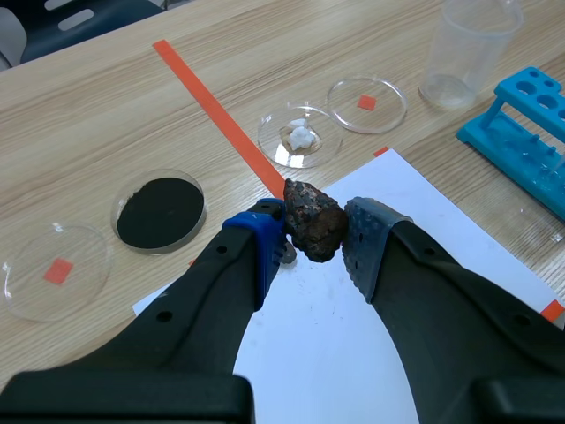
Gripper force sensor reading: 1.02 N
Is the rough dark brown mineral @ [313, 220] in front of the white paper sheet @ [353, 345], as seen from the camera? yes
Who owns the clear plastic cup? Can't tell from the photo
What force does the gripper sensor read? The gripper force sensor reads 1.02 N.
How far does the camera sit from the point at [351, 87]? That's 16.6 inches.
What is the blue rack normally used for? Holding tubes upright
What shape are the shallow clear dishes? The shallow clear dishes are round.
